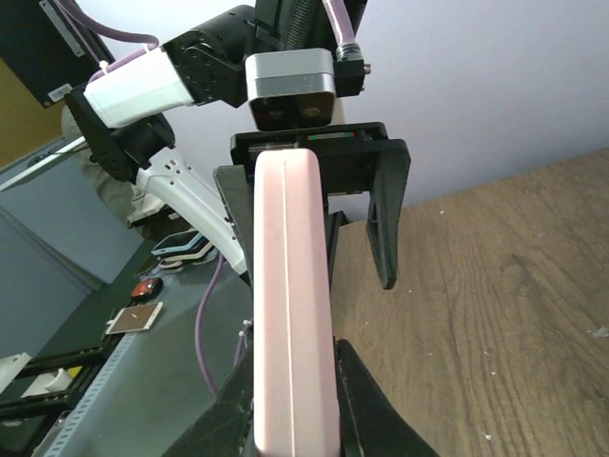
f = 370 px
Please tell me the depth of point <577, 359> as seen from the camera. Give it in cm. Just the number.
37.3
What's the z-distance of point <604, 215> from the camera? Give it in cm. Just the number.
49.8
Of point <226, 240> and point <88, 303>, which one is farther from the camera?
point <88, 303>
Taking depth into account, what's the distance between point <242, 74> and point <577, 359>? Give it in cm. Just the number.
42.1
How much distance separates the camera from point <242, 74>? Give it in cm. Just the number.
28.8
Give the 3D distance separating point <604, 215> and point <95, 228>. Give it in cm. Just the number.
367.2
